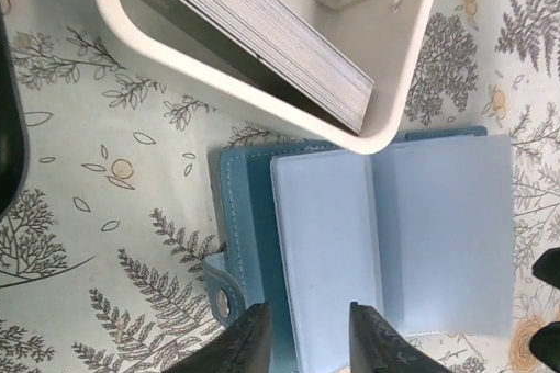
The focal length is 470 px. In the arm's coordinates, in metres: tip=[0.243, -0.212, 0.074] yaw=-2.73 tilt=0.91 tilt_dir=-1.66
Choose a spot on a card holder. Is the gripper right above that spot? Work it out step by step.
Card holder: at (234, 294)
Where the gripper would land: (247, 289)
Gap right in the image ≈ -0.014 m
Gap up in the image ≈ 0.003 m
Image right, in the arm's axes = (cos(yaw), sin(yaw)) = (cos(-2.73), sin(-2.73)) = (-0.916, -0.400)
Image up, in the arm's axes = (-sin(yaw), cos(yaw)) = (0.400, -0.916)
Move = gap right · image right + gap up · image up = -0.014 · (-0.916, -0.400) + 0.003 · (0.400, -0.916) = (0.014, 0.003) m
Target = tip + move = (0.243, -0.212) + (0.014, 0.003) = (0.257, -0.209) m
Length of the move = √(0.014² + 0.003²) = 0.014 m
Lined up (within 0.02 m)? 0.014 < 0.02, so yes
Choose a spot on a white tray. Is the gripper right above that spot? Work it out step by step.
White tray: at (377, 34)
Where the gripper would land: (247, 289)
Gap right in the image ≈ 0.040 m
Gap up in the image ≈ 0.098 m
Image right, in the arm's axes = (cos(yaw), sin(yaw)) = (cos(-2.73), sin(-2.73)) = (-0.916, -0.400)
Image up, in the arm's axes = (-sin(yaw), cos(yaw)) = (0.400, -0.916)
Move = gap right · image right + gap up · image up = 0.040 · (-0.916, -0.400) + 0.098 · (0.400, -0.916) = (0.003, -0.106) m
Target = tip + move = (0.243, -0.212) + (0.003, -0.106) = (0.246, -0.318) m
Length of the move = √(0.003² + (-0.106)²) = 0.106 m
Lined up (within 0.02 m)? 0.106 ≥ 0.02, so no
